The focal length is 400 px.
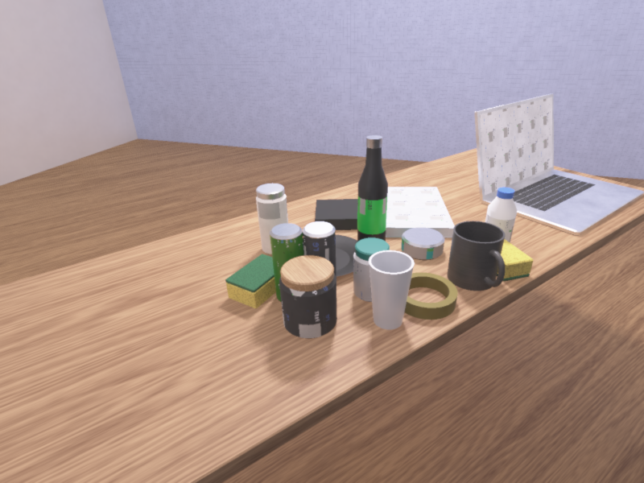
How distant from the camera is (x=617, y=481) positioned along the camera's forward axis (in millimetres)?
1020

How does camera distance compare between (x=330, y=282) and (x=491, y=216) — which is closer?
(x=330, y=282)

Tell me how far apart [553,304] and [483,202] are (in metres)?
0.901

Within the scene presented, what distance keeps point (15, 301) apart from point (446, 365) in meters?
1.225

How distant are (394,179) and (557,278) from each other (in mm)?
1101

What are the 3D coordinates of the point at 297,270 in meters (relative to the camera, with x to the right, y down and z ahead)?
(-0.036, 0.043, 0.590)

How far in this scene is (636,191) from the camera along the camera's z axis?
103.4cm

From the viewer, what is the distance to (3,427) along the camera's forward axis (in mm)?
493

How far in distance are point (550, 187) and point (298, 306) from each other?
2.782ft

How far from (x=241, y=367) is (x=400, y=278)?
0.851 ft

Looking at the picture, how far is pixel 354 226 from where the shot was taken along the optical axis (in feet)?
3.014

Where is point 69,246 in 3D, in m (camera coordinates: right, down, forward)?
(-1.413, 0.029, 2.233)

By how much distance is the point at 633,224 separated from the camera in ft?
3.079

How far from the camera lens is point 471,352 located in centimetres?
142.6

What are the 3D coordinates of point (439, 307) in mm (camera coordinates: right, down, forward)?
(186, 104, 630)

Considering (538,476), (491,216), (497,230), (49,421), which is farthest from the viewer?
(538,476)

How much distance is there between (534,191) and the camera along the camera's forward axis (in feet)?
3.445

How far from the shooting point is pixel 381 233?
823 mm

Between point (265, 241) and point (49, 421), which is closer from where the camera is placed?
point (49, 421)

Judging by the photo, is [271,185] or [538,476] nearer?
[271,185]

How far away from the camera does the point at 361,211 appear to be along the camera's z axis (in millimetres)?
803

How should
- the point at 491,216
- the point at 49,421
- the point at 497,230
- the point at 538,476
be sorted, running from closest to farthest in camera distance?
1. the point at 49,421
2. the point at 497,230
3. the point at 491,216
4. the point at 538,476

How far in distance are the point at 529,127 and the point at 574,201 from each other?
24.3 centimetres
